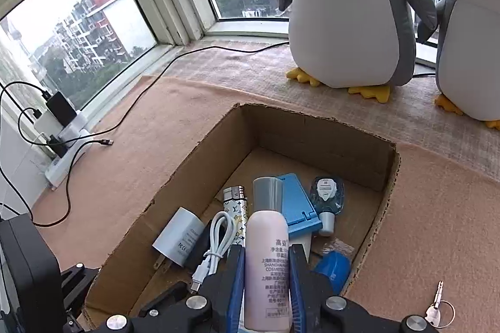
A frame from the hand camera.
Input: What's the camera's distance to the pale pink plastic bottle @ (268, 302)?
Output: It's 103mm away.
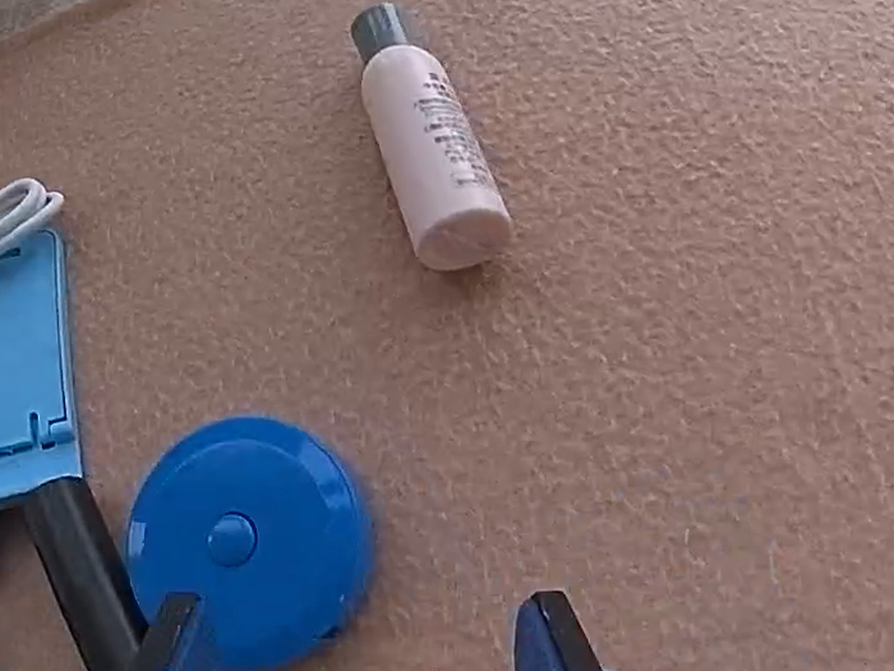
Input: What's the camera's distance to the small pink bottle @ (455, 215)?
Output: It's 147mm away.
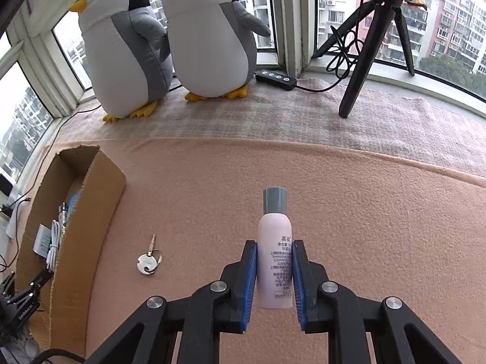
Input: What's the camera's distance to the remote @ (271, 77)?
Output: It's 296mm away.
